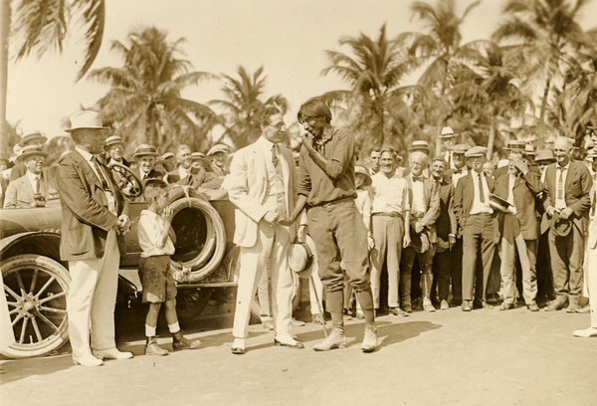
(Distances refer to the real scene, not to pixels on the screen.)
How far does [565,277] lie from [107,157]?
6.13 meters

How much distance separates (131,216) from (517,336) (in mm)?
4279

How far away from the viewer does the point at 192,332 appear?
7.32m

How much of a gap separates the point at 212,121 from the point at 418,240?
23772mm

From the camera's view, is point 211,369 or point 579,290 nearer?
point 211,369

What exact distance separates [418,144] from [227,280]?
12.0ft

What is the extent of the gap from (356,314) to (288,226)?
2.29m

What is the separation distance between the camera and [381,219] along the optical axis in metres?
8.60

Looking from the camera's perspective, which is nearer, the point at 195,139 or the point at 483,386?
the point at 483,386

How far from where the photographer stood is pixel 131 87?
33.8 m

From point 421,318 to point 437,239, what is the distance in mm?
1439

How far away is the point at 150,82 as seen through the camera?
1312 inches

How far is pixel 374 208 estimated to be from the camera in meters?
8.70

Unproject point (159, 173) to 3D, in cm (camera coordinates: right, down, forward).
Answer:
(-172, -36, 836)

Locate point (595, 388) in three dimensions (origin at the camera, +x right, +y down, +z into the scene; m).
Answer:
(2.11, 1.32, 4.78)

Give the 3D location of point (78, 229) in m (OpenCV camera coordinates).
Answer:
(-1.87, 0.22, 5.71)

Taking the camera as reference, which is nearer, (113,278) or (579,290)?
(113,278)

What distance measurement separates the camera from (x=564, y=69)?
1086 inches

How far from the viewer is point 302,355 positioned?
19.4 feet

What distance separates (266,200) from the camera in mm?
6398

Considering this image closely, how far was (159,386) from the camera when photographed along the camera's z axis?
495 cm

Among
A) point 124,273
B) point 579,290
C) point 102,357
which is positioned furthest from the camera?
point 579,290

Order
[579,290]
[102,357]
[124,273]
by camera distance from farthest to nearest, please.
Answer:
[579,290]
[124,273]
[102,357]
